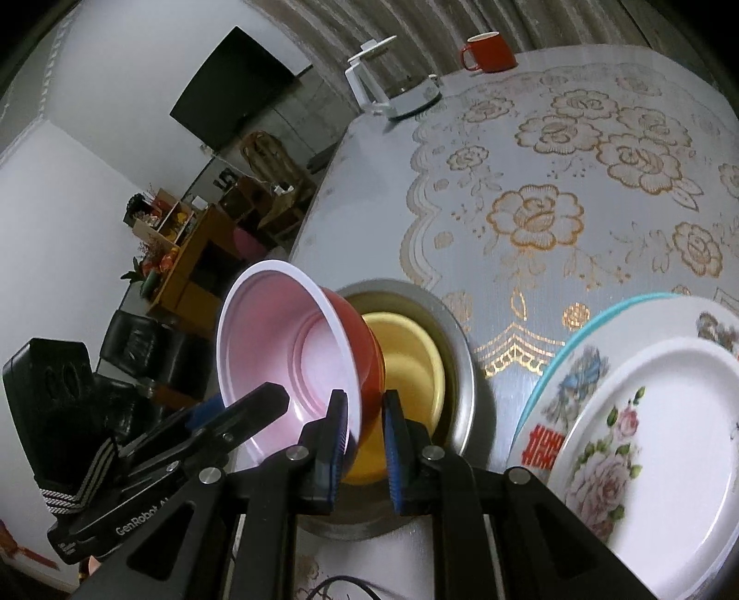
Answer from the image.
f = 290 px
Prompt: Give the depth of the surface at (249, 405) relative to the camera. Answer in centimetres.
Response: 12.4 centimetres

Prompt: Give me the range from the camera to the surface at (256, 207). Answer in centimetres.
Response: 220.9 centimetres

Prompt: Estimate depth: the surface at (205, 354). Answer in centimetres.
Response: 236.3 centimetres

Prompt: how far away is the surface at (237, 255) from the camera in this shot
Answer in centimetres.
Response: 270.7 centimetres

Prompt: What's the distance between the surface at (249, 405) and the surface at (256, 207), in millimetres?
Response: 2488 millimetres

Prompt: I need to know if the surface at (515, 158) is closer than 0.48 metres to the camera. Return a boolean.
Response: true

